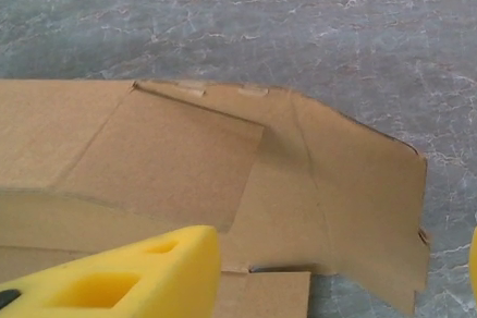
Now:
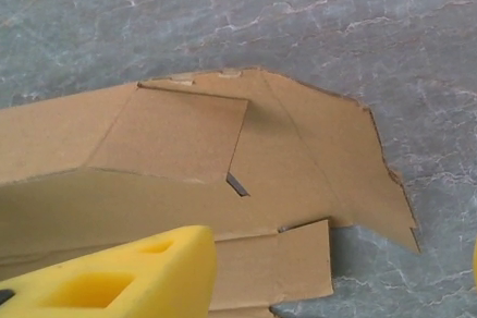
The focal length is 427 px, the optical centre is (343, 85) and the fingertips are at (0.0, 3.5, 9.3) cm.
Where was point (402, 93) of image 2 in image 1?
[399, 71]
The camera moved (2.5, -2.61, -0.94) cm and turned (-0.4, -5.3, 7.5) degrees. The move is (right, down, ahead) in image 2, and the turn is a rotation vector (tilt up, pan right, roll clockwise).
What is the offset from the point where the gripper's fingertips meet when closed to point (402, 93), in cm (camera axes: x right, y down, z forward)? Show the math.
In image 1: (399, 71)
Lens distortion: small
Without the rotation = (399, 71) rotated by (0.4, 5.3, -7.5) degrees = (437, 58)
Disparity in x = 437 - 402 = 35 px
Pixels from centre = 437 - 343 = 94 px
Depth = (focal length * move right - pixels from centre * move ahead) / disparity = (427 * 2.5 - 94 * (-0.94)) / 35 = (1067.5 - (-88.36)) / 35 = 1155.86 / 35 = 33.0 cm
Right of the camera = (x - centre x) * depth / focal length = (402 - 343) * 33.0 / 427 = 4.6 cm
Down from the camera = (y - centre y) * depth / focal length = (93 - 85) * 33.0 / 427 = 0.6 cm
From the fingertips = (right, down, depth) - fingertips = (4.6, 0.6, 33.0) - (0.0, 3.5, 9.3) = (4.6, -2.9, 23.7) cm
Between the fingers? no
